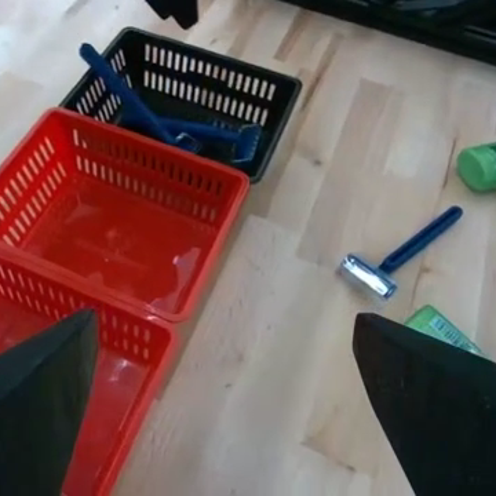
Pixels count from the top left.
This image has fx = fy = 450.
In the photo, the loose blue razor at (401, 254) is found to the right of the gripper.
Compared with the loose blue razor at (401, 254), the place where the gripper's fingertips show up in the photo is lower.
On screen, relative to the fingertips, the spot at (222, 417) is lower.
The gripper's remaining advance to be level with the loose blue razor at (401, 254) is 21 centimetres.
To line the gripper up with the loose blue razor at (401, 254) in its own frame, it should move 15 centimetres to the right and 6 centimetres down.
